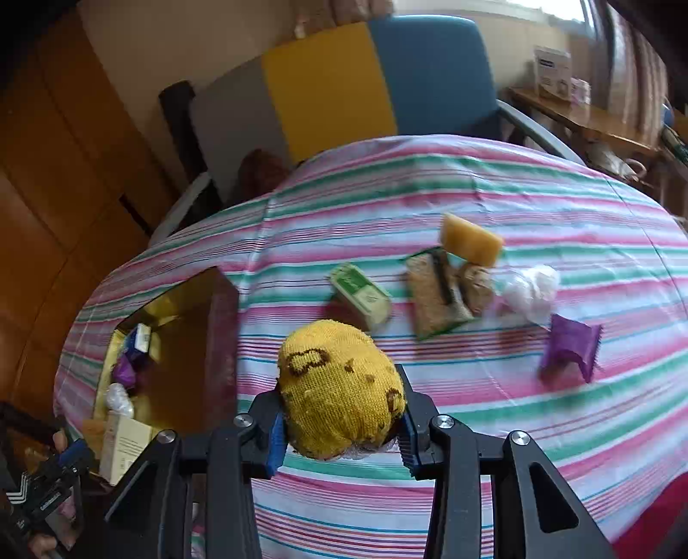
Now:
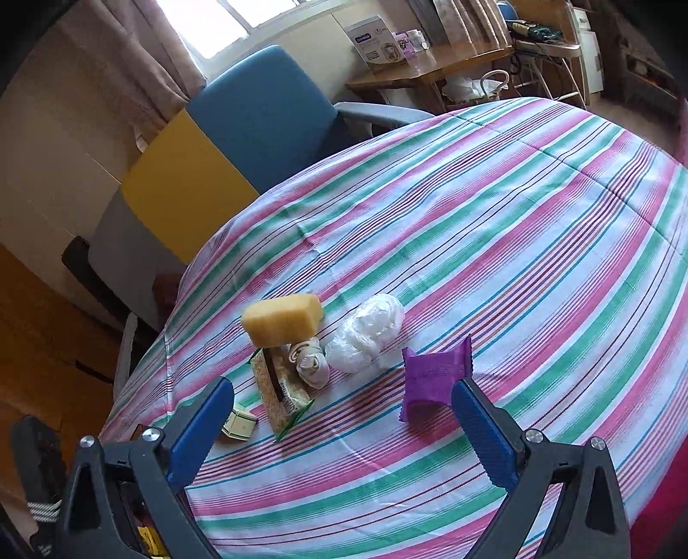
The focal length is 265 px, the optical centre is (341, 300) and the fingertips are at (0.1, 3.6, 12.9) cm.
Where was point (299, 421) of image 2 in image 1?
[450, 332]
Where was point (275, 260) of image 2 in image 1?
[443, 192]
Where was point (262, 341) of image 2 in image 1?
[453, 248]
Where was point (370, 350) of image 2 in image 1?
[535, 301]
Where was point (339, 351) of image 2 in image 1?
[521, 288]
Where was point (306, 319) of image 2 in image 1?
[496, 252]
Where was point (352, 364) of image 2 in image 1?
[526, 304]
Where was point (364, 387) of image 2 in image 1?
[511, 328]
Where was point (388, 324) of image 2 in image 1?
[550, 291]
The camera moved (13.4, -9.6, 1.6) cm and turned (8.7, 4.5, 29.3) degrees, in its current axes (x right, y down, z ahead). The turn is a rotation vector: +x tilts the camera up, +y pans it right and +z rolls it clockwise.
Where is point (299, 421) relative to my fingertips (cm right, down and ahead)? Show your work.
In image 1: (450, 332)
Lens distortion: too large to triangulate
Depth by eye ~ 23.1 cm
Right of the camera ~ -4.0 cm
Down from the camera ~ 11.5 cm
Offset = (right, down, depth) - fingertips = (-4.0, 11.5, 23.1) - (0.1, 3.6, 12.9) = (-4.1, 7.9, 10.2) cm
Between the fingers? no
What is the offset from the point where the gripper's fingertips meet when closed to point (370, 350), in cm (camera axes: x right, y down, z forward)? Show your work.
In image 1: (535, 301)
Lens distortion: too large to triangulate
Depth by eye ~ 20.9 cm
Right of the camera = (x - centre x) * depth / focal length = (370 - 341) * 20.9 / 265 = 2.3 cm
Down from the camera = (y - centre y) * depth / focal length = (350 - 300) * 20.9 / 265 = 3.9 cm
Offset = (right, down, depth) - fingertips = (2.3, 3.9, 20.9) - (0.1, 3.6, 12.9) = (2.2, 0.3, 8.0) cm
Between the fingers? no
